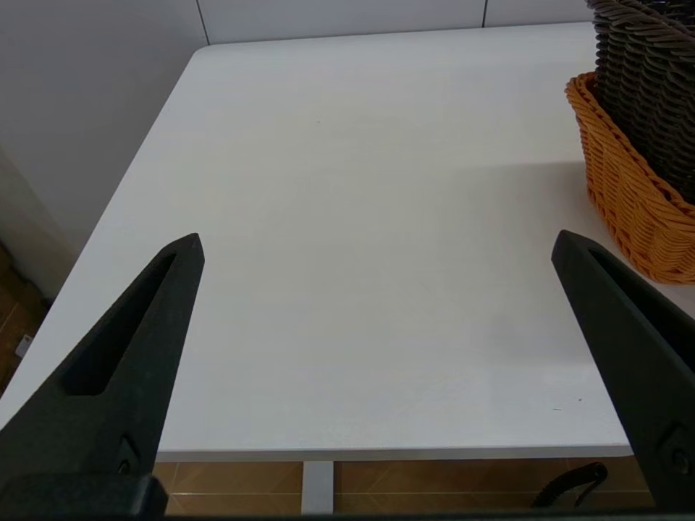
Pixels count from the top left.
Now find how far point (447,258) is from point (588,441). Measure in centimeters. 15.9
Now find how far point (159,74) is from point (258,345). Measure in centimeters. 54.7
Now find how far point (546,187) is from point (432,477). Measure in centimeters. 67.0
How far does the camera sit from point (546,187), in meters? 0.421
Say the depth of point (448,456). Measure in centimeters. 26.9
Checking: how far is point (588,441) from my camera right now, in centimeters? 26.3
